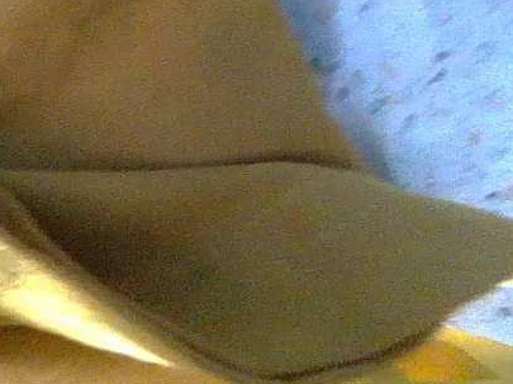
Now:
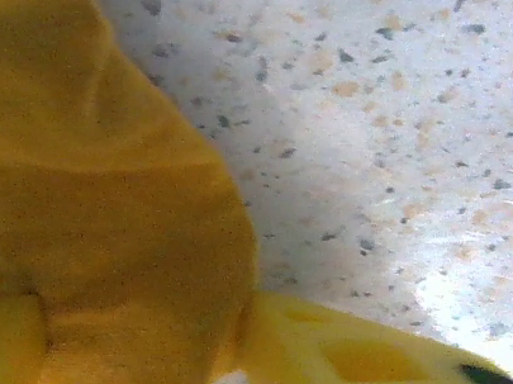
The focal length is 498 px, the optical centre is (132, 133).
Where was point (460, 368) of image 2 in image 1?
on the gripper
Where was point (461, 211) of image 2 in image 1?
out of view
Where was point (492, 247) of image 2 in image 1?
out of view
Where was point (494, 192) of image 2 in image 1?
out of view
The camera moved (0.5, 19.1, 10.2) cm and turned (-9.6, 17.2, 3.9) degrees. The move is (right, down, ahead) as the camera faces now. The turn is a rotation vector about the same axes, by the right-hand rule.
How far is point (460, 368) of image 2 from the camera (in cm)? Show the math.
Same point in image 1: it moves with the camera, so can't triangulate
Estimated depth ≈ 6.2 cm
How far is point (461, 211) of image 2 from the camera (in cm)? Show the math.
Same point in image 1: out of view, so can't triangulate
Estimated depth ≈ 9.3 cm
